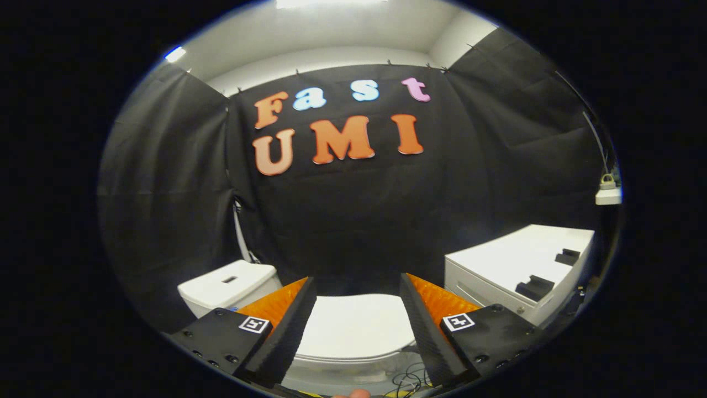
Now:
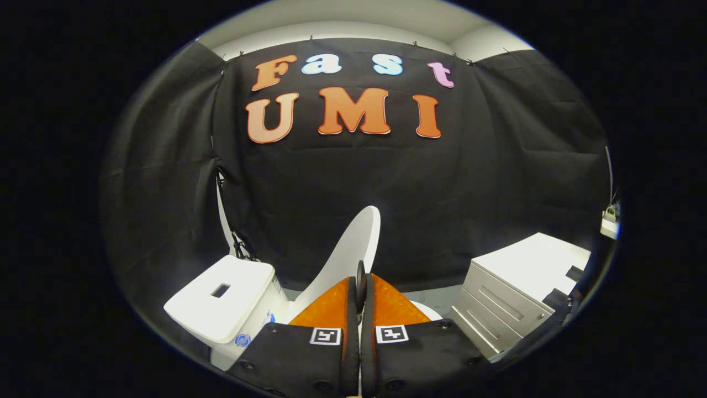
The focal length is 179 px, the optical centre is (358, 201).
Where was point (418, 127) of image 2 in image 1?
[400, 146]
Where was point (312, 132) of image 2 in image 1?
[309, 162]
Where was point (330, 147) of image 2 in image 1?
[325, 174]
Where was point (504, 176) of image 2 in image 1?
[494, 177]
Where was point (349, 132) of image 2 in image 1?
[339, 160]
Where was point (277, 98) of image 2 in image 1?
[277, 135]
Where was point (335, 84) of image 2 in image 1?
[322, 117]
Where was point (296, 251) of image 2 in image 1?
[307, 267]
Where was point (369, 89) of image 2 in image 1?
[352, 117]
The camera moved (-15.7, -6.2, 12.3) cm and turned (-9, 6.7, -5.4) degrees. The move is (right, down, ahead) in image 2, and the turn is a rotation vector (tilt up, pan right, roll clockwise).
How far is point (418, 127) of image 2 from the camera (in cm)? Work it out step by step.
Same point in image 1: (400, 146)
Lens distortion: too large to triangulate
Depth by eye ~ 88.0 cm
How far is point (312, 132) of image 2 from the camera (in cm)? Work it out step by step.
Same point in image 1: (309, 162)
Lens distortion: too large to triangulate
Depth by eye ~ 89.2 cm
